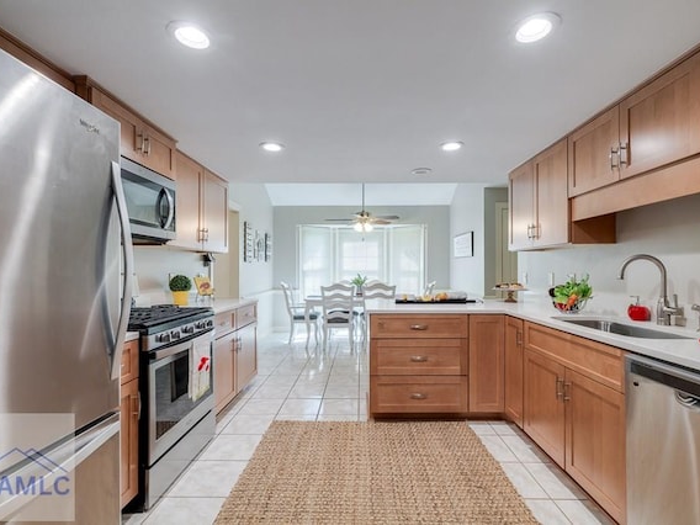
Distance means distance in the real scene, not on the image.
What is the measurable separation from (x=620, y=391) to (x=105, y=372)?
2097 mm

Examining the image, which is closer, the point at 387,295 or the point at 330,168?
the point at 330,168

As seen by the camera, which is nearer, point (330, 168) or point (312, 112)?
point (312, 112)

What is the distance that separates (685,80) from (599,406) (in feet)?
4.94

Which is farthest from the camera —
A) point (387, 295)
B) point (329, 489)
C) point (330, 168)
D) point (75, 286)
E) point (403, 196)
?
point (403, 196)

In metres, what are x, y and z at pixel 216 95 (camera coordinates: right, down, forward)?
(-0.70, -0.88, 1.90)

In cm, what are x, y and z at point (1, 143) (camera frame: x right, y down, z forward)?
(-90, -31, 94)

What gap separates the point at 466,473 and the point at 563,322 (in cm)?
105

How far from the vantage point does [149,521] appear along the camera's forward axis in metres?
1.72

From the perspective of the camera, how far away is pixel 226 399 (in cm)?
291

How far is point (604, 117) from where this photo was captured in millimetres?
2029

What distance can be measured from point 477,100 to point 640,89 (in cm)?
79

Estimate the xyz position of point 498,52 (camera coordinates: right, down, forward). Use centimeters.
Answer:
(63, -89, 149)

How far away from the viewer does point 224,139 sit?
8.36ft

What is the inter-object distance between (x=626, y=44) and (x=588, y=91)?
0.40 m

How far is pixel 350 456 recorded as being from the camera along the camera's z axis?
2.25 metres

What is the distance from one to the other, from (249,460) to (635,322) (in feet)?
8.14

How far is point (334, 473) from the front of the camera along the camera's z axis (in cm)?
206

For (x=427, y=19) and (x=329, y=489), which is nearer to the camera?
(x=427, y=19)

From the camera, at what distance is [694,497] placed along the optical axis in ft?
3.91

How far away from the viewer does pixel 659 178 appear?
169 centimetres

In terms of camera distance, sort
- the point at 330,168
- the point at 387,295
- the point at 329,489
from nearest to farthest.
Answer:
the point at 329,489, the point at 330,168, the point at 387,295

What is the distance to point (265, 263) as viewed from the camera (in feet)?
21.5
